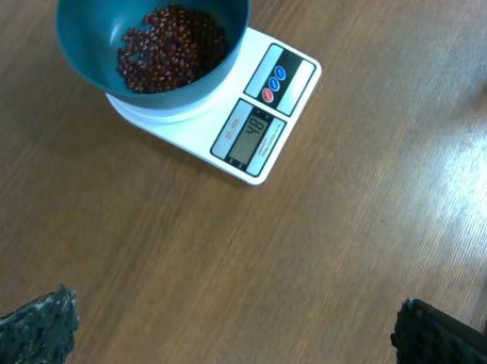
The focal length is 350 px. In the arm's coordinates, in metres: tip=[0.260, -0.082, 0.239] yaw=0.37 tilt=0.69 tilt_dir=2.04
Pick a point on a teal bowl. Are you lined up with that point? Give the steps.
Teal bowl: pixel (93, 20)
Spot straight below the gripper: (260, 284)
Gap right in the image: about -0.158 m
Gap up in the image: about 0.247 m
Image right, in the arm's axes = (cos(yaw), sin(yaw)) = (cos(0.37), sin(0.37)) = (0.932, 0.362)
Image up, in the arm's axes = (-sin(yaw), cos(yaw)) = (-0.362, 0.932)
Move = gap right * image right + gap up * image up = -0.158 * (0.932, 0.362) + 0.247 * (-0.362, 0.932) = (-0.237, 0.173) m
Goal = tip + move = (0.260, -0.082) + (-0.237, 0.173) = (0.023, 0.091) m
Length of the move = sqrt((-0.237)^2 + 0.173^2) = 0.293 m
Lined up (within 0.02 m)? 0.293 >= 0.02, so no
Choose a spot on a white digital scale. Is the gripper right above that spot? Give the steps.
White digital scale: pixel (232, 128)
Spot straight below the gripper: (260, 284)
Gap right in the image: about -0.028 m
Gap up in the image: about 0.156 m
Image right, in the arm's axes = (cos(yaw), sin(yaw)) = (cos(0.37), sin(0.37)) = (0.932, 0.362)
Image up, in the arm's axes = (-sin(yaw), cos(yaw)) = (-0.362, 0.932)
Move = gap right * image right + gap up * image up = -0.028 * (0.932, 0.362) + 0.156 * (-0.362, 0.932) = (-0.083, 0.135) m
Goal = tip + move = (0.260, -0.082) + (-0.083, 0.135) = (0.177, 0.053) m
Length of the move = sqrt((-0.083)^2 + 0.135^2) = 0.158 m
Lined up (within 0.02 m)? 0.158 >= 0.02, so no
